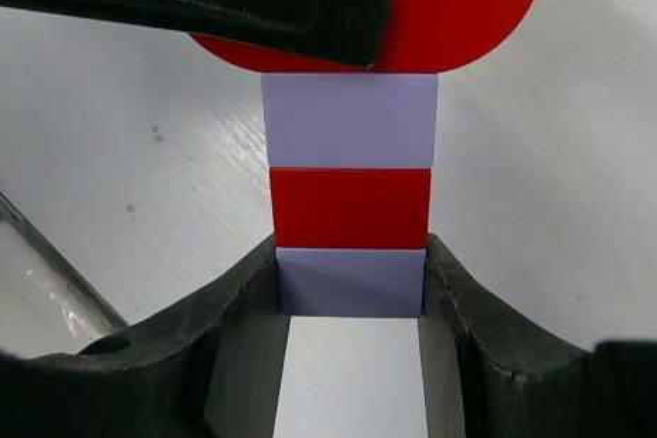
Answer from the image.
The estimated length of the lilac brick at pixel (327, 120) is 3.3 centimeters.
